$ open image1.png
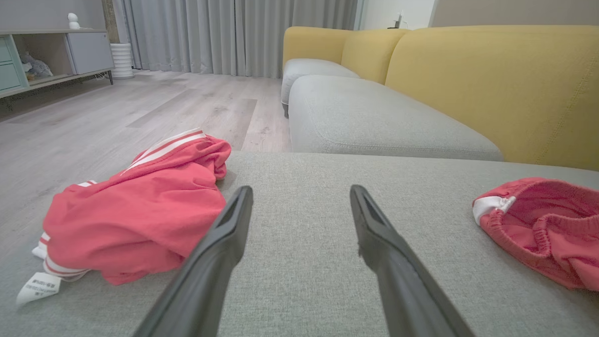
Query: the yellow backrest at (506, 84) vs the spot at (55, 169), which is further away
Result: spot at (55, 169)
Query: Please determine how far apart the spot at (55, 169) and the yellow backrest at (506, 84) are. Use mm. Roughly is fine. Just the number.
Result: 1775
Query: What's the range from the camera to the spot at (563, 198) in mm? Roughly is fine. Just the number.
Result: 239
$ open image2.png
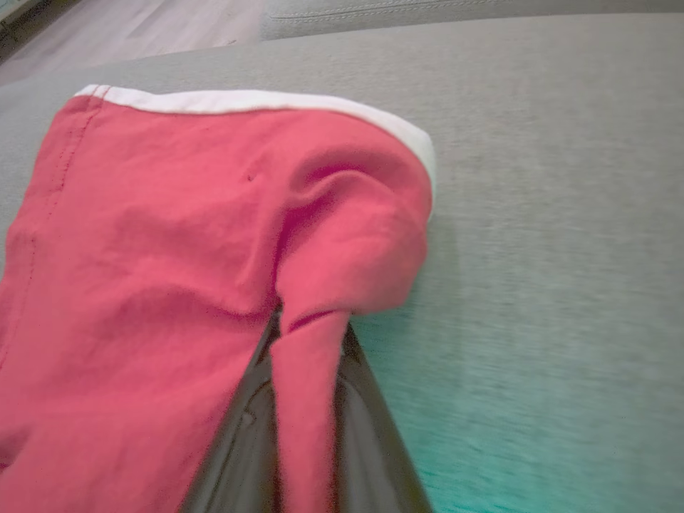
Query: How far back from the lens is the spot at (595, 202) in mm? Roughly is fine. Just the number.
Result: 145
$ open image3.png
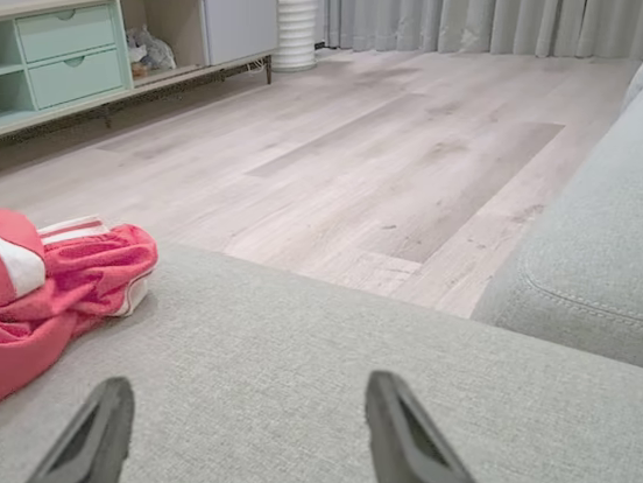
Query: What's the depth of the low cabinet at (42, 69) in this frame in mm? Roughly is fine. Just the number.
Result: 2059
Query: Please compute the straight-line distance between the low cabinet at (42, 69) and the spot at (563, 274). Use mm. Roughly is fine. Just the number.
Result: 2036
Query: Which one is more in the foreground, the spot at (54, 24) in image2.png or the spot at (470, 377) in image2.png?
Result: spot at (470, 377) in image2.png
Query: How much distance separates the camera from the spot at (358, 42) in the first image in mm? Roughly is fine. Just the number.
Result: 2155
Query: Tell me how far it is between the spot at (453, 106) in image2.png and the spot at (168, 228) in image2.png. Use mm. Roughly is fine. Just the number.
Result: 154
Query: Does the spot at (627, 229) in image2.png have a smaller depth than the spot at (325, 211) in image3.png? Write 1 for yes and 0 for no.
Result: 1
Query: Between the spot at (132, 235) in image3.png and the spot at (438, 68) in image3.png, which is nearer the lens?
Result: spot at (132, 235) in image3.png
